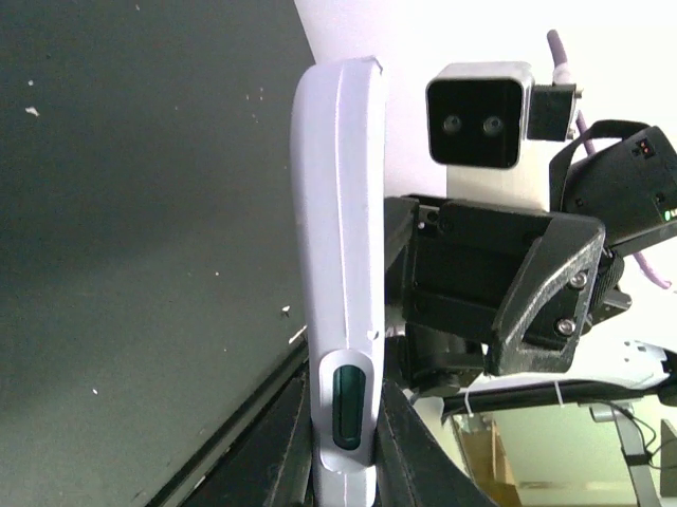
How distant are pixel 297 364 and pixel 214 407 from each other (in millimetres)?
120

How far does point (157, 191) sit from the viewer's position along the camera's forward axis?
11.86 inches

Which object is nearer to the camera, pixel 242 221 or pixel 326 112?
pixel 326 112

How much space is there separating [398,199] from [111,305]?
7.05 inches

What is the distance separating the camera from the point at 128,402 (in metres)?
0.241

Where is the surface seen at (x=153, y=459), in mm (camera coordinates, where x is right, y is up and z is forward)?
(-110, -121, 245)

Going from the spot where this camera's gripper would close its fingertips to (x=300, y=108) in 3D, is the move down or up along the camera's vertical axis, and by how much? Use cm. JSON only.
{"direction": "up", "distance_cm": 5.7}

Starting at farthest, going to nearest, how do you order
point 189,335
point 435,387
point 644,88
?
point 644,88 → point 435,387 → point 189,335

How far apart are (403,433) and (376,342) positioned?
16 millimetres

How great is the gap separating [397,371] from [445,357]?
6.5 centimetres

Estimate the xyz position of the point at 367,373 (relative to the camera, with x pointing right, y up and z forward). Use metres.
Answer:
(0.005, -0.022, 0.077)

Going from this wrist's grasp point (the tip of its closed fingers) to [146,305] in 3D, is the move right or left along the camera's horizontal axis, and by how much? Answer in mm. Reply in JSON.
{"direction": "left", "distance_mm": 125}

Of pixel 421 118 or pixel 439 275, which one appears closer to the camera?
pixel 439 275

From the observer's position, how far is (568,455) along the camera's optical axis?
102.12 inches

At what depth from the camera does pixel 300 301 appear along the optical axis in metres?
0.441

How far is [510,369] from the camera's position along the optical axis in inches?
5.42

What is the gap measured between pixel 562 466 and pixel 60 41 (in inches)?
126.55

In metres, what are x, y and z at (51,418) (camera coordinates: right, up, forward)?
(-0.141, -0.080, 0.202)

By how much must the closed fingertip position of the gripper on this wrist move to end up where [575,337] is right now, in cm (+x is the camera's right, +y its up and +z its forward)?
(10.0, -0.1, 8.0)

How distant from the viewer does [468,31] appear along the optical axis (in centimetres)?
64.2

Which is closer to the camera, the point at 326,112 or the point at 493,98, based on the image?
the point at 326,112

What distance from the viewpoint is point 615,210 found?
231mm

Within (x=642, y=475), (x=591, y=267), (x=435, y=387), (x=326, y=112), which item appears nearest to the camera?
(x=326, y=112)

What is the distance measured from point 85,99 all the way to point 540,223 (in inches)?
10.97

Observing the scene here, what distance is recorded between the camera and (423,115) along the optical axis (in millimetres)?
695

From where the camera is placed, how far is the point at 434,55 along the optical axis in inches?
26.25

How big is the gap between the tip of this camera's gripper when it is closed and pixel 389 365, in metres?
0.391
